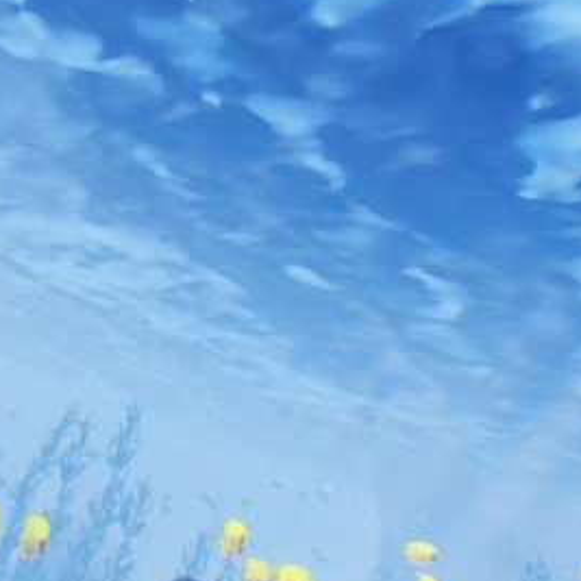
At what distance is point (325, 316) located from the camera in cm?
2457

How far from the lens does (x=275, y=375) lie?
3387cm

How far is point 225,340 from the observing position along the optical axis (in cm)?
3103

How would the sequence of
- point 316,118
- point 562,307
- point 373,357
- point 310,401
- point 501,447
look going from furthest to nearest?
point 310,401, point 501,447, point 373,357, point 562,307, point 316,118

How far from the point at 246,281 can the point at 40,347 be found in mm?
26846

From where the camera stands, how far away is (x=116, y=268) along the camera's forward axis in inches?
1041

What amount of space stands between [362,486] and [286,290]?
35.2 meters

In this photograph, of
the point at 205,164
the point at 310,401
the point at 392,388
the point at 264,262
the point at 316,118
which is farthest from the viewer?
the point at 310,401

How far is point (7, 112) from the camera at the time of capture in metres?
17.2

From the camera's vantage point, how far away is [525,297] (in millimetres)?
18865

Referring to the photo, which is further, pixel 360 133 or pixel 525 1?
pixel 360 133

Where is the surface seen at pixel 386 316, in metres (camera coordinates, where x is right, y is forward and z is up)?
(2.90, 22.93, -0.59)

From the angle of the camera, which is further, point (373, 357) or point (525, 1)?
point (373, 357)

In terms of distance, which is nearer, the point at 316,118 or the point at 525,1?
the point at 525,1

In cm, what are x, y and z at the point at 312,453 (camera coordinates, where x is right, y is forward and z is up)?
(114, 4969, -1015)

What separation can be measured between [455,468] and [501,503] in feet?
9.36

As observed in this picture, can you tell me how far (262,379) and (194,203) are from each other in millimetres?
17503

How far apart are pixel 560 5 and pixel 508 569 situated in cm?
3159

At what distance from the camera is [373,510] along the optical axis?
214 feet

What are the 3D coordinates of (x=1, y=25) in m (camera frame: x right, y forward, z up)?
(-6.22, 13.60, 5.66)

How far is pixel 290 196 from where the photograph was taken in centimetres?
1729

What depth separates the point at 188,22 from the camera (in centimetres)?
1205

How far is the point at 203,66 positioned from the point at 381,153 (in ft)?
13.5
